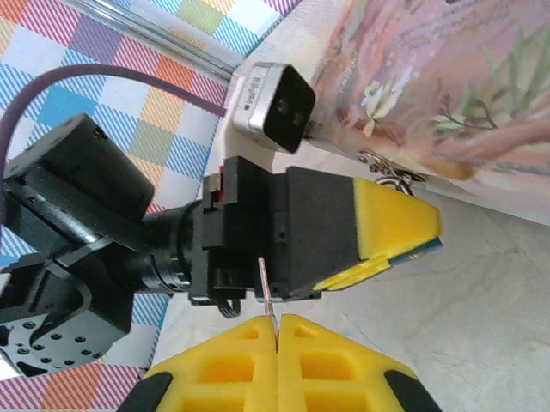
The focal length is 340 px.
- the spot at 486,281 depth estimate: 188mm
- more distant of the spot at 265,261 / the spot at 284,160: the spot at 284,160
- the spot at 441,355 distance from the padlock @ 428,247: 92mm
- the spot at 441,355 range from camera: 196mm
